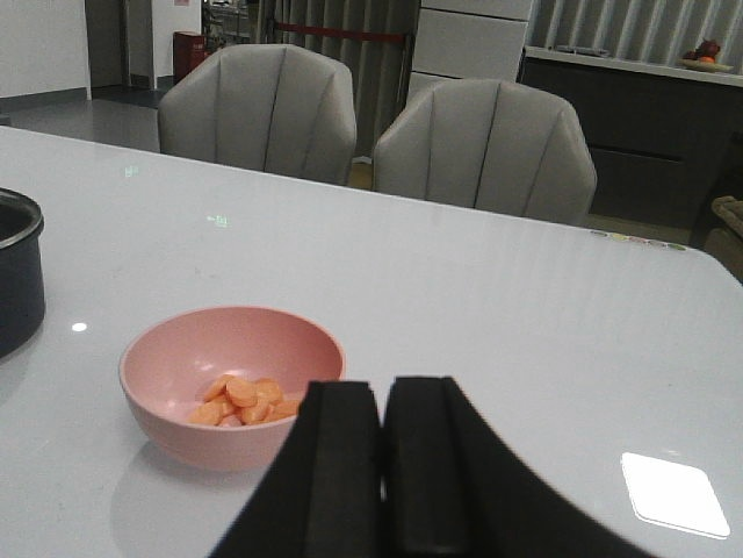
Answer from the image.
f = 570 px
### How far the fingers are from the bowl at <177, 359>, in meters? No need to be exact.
I estimate 0.30 meters.

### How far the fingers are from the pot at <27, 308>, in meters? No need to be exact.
I estimate 0.40 meters.

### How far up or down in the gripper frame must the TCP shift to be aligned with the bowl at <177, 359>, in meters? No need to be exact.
It's 0.12 meters down in the gripper's frame.

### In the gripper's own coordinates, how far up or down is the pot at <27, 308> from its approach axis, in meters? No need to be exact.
Move 0.11 meters down.

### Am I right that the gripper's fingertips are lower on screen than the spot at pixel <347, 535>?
No.

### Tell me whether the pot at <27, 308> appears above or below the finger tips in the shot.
In the shot, the pot at <27, 308> is above the finger tips.

